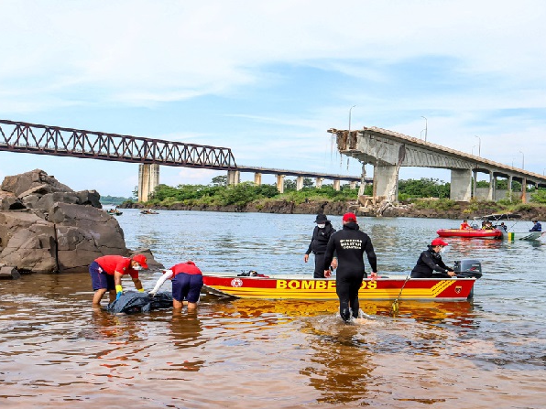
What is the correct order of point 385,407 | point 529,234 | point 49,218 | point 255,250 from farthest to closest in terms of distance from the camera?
point 529,234 > point 255,250 > point 49,218 > point 385,407

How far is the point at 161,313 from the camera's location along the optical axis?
12.3m

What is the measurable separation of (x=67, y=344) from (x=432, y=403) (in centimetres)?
572

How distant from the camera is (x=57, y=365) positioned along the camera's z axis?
8280 mm

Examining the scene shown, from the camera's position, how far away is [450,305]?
561 inches

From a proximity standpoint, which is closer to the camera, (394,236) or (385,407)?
(385,407)

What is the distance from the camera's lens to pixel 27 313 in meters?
12.3

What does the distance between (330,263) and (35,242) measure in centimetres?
1217

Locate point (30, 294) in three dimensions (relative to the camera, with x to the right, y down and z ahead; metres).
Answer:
(-5.92, 2.20, 14.89)

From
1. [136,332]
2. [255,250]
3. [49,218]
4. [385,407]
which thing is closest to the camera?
[385,407]

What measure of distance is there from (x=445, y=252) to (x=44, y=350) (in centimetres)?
2725

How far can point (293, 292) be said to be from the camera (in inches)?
557

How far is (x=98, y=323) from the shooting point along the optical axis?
36.9ft

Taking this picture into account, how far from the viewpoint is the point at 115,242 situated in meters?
21.4

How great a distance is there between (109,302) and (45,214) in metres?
10.1

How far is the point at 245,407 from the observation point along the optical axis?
22.1ft

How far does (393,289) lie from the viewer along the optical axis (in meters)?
14.0

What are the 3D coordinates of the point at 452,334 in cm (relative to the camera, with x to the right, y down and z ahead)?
(328, 238, 1084)

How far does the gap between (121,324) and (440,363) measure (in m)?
5.86

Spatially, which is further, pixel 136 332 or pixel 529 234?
pixel 529 234

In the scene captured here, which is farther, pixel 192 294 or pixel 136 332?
pixel 192 294

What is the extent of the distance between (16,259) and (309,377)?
13847 mm

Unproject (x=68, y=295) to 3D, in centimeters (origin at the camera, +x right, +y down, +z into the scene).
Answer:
(-497, 223, 1475)
